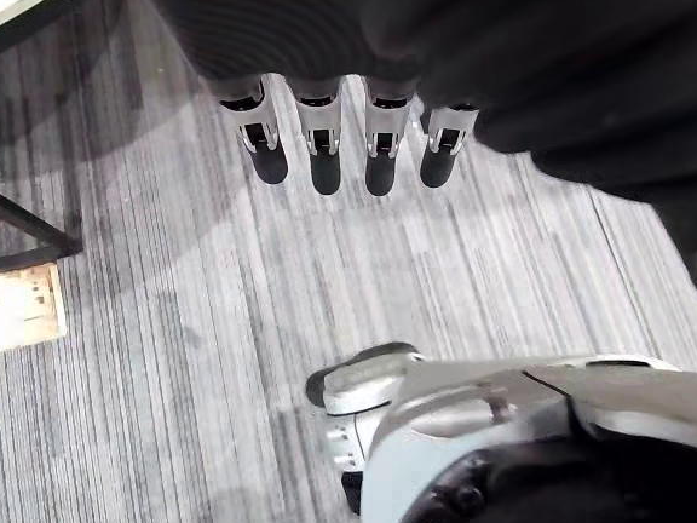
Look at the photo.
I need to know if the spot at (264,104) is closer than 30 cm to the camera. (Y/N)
Y
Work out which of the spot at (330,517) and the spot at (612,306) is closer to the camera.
The spot at (330,517)
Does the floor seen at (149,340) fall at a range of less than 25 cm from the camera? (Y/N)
N
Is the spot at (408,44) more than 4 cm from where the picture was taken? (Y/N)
Y
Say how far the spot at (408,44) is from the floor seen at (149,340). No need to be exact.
61 cm
